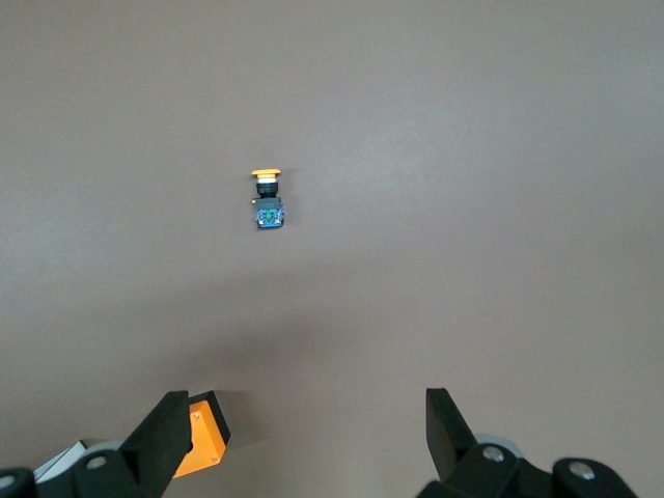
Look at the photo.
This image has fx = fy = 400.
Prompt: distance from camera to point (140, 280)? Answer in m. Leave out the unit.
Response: 0.563

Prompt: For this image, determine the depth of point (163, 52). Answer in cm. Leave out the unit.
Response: 53.1

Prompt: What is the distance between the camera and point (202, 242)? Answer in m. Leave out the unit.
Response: 0.559

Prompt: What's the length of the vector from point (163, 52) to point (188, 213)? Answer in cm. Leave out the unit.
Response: 21.6

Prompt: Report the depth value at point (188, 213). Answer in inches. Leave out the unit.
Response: 21.8

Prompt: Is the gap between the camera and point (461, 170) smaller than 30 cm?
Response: No.

